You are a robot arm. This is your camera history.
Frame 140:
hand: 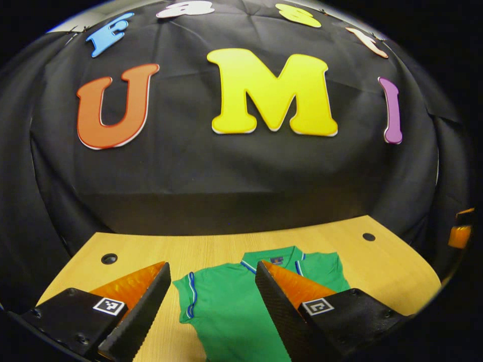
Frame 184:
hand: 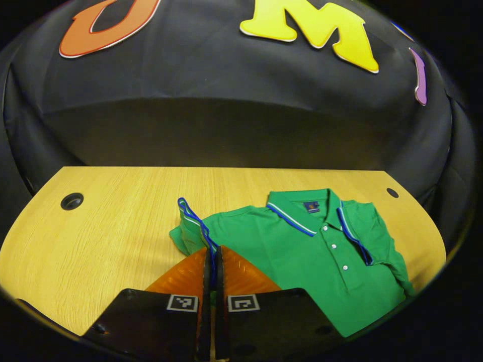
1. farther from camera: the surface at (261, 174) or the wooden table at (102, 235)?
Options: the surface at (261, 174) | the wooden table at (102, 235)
the surface at (261, 174)
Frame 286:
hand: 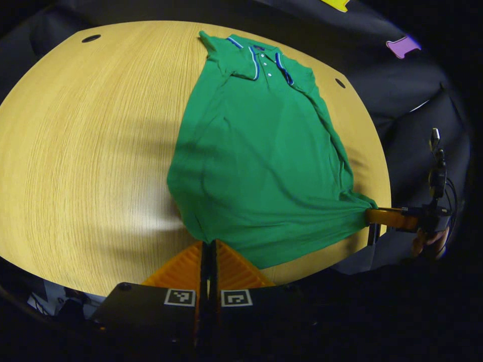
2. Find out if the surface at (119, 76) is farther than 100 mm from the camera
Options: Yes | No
Yes
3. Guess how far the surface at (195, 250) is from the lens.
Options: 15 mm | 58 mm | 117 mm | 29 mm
117 mm
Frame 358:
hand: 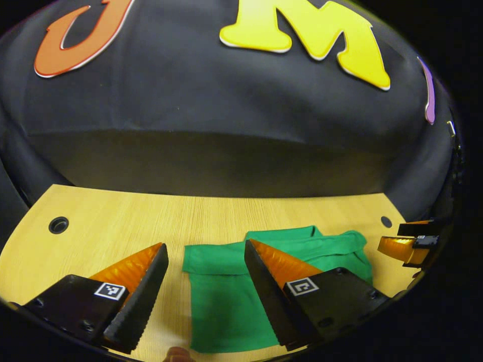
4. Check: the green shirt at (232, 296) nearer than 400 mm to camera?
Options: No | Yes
Yes
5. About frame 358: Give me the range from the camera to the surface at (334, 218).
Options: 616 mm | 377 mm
377 mm
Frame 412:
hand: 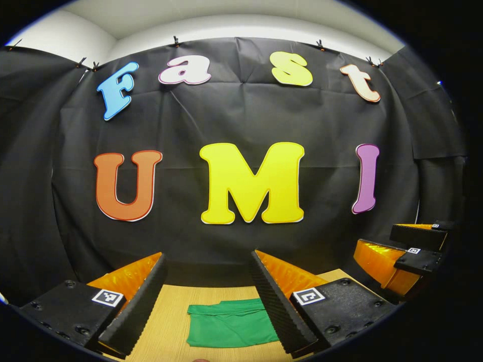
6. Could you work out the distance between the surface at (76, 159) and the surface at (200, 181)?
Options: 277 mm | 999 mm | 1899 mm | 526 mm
526 mm
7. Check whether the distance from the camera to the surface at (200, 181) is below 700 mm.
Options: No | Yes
Yes
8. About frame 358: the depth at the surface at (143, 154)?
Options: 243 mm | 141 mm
243 mm
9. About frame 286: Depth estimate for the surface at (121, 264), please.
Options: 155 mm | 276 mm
155 mm
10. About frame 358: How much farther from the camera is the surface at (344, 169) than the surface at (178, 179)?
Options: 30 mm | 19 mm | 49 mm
49 mm
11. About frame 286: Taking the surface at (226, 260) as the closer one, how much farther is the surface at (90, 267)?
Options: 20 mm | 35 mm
20 mm
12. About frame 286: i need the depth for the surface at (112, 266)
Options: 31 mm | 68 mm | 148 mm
148 mm
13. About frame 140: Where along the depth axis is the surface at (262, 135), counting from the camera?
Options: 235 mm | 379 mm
379 mm
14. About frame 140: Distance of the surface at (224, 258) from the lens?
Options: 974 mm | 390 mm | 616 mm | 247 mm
390 mm
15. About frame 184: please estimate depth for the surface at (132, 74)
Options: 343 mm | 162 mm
162 mm
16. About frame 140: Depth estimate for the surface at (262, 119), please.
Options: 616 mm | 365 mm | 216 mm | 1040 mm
365 mm
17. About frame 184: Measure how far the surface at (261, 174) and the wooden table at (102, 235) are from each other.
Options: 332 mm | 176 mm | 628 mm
332 mm
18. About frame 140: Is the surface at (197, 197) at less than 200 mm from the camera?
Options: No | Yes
No
